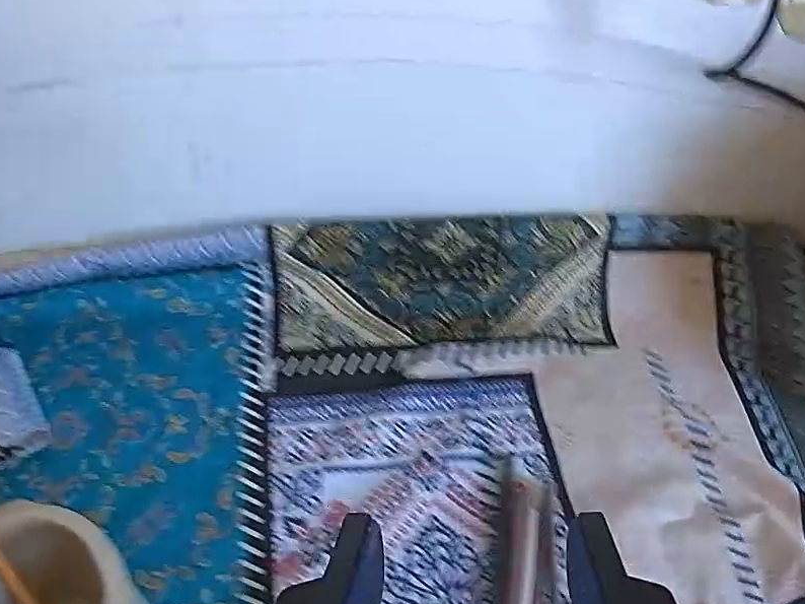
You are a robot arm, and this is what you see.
| the patterned cloth at pixel column 506, row 277 physical width | 0.084 m |
| the patterned cloth at pixel column 506, row 277 measured length | 0.241 m |
| the patterned cloth at pixel column 506, row 277 range from camera | 0.449 m |
